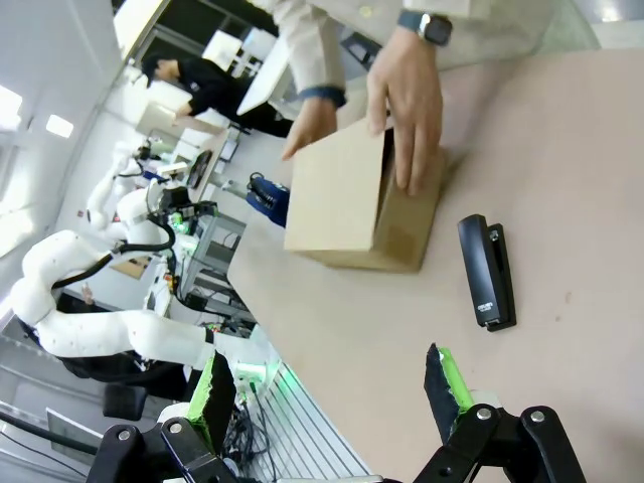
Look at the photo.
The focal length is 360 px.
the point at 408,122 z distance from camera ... 0.40 m
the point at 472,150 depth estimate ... 0.46 m
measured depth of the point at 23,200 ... 3.19 m
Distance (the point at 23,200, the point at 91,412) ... 2.50 m
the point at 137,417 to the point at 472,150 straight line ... 3.23 m
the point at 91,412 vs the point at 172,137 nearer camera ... the point at 91,412
